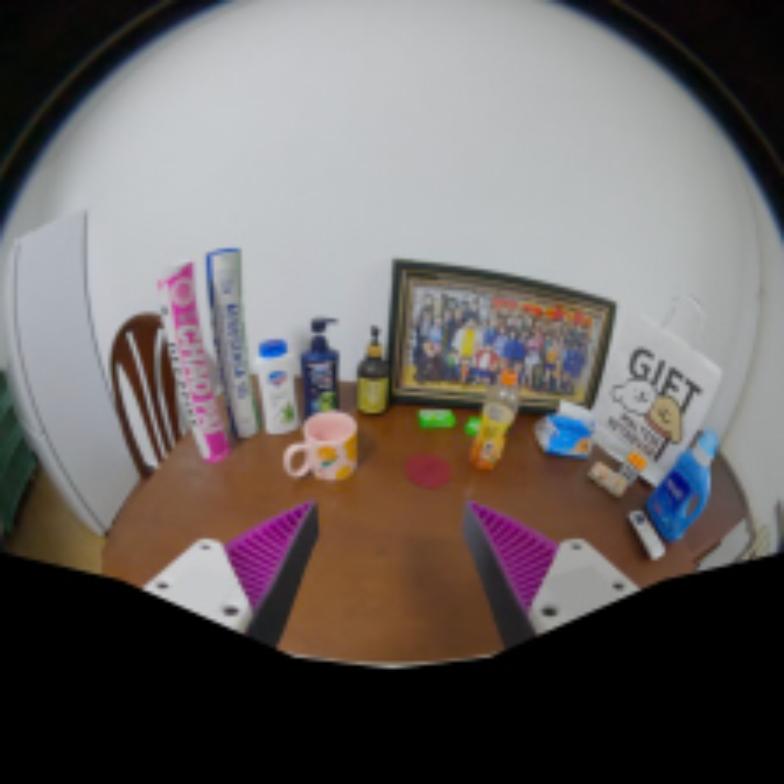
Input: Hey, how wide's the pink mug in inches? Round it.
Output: 4 inches
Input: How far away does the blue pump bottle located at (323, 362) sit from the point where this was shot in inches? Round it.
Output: 24 inches
